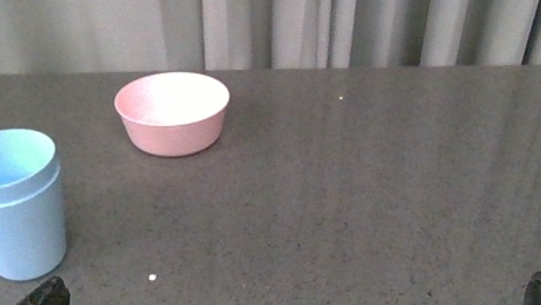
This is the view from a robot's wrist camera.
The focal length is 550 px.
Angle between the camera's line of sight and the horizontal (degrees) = 32
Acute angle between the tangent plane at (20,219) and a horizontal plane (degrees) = 83
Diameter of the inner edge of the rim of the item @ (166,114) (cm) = 11.6
